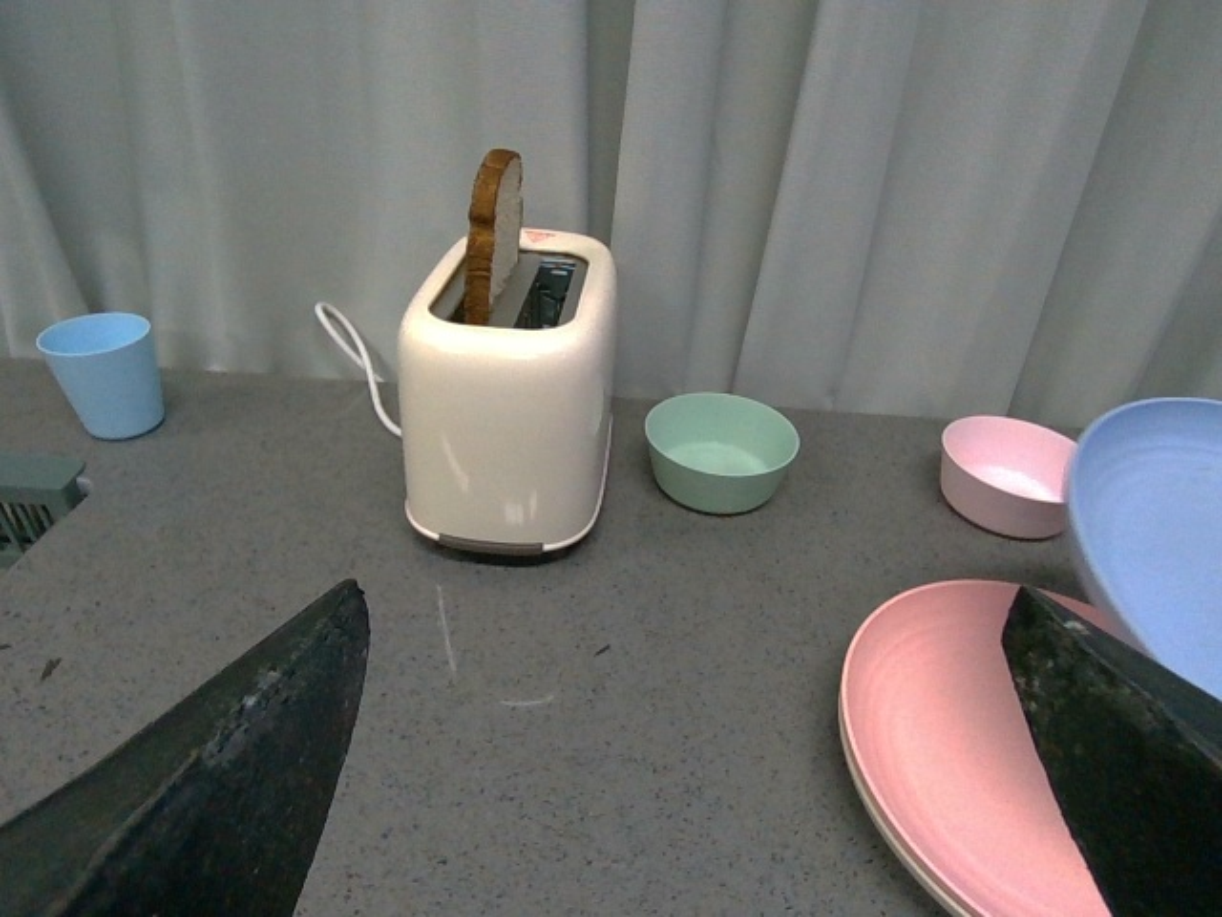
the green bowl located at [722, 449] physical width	4.5 inches
